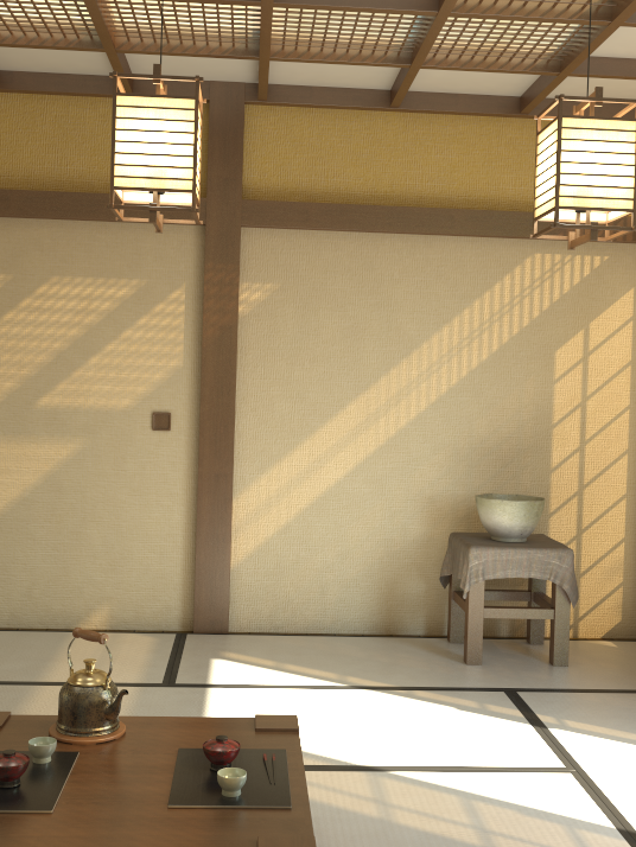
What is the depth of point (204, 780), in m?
2.742
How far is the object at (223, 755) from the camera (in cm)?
279.1
